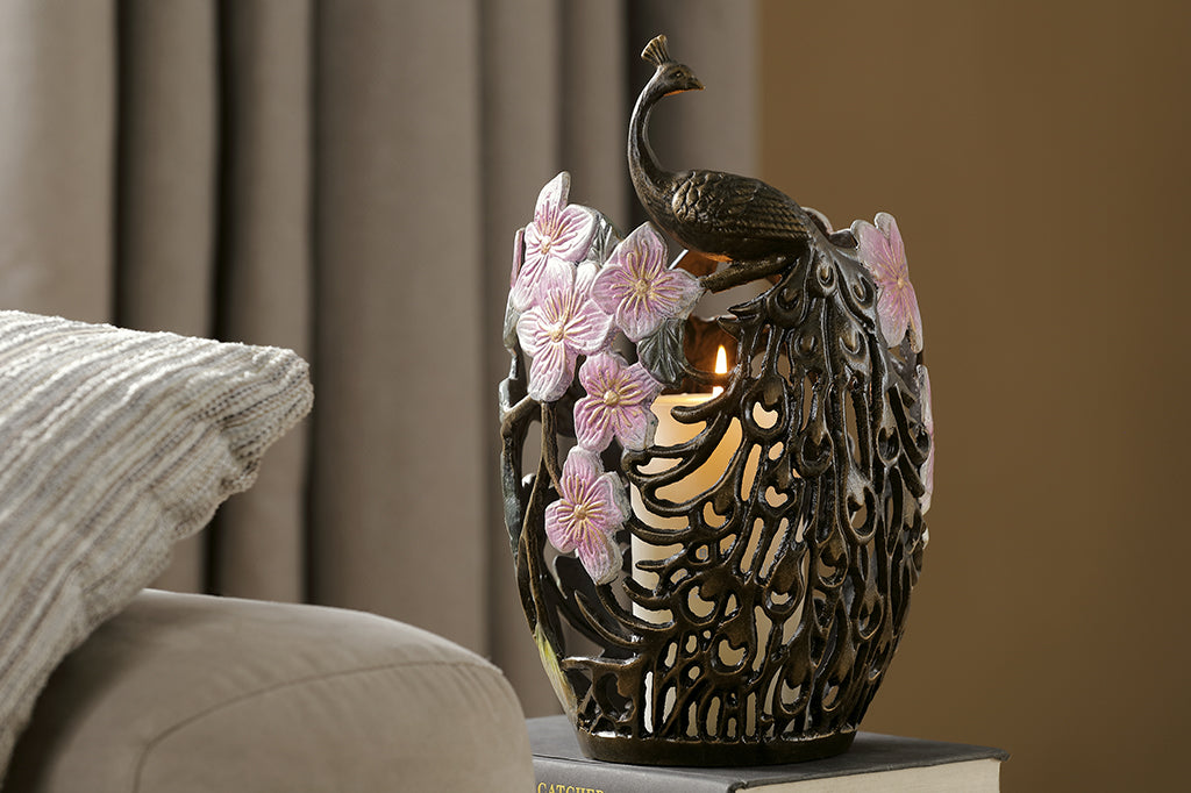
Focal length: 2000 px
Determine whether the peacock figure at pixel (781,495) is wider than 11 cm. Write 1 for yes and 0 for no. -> 1
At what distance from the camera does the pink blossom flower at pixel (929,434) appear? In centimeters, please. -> Around 95.9 cm.
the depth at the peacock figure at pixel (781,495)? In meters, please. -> Around 0.931 m.
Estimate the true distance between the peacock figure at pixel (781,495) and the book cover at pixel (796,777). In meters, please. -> They're about 0.134 m apart.
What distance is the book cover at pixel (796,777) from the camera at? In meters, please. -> Around 0.869 m.
